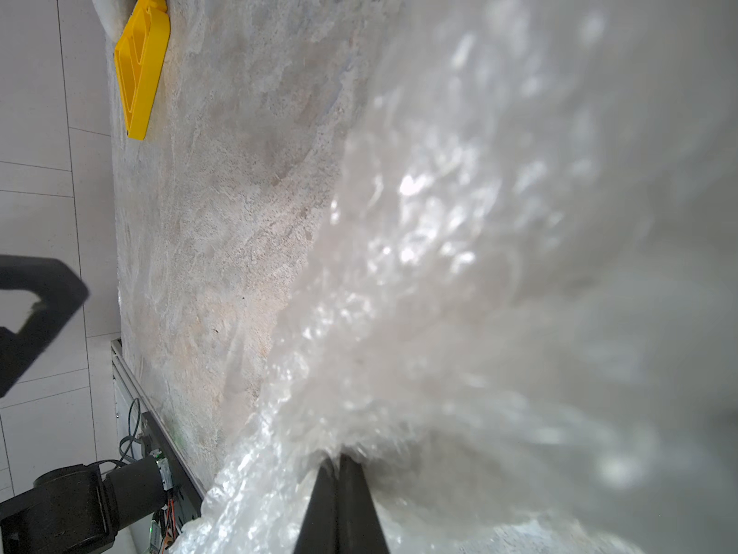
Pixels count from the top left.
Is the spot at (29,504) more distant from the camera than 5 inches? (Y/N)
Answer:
Y.
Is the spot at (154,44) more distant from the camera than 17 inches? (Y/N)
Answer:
N.
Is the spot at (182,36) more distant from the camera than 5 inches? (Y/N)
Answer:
Y.
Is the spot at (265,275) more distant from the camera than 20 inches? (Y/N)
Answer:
N.
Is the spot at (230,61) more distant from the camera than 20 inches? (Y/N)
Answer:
N.
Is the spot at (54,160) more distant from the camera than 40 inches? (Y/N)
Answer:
N.
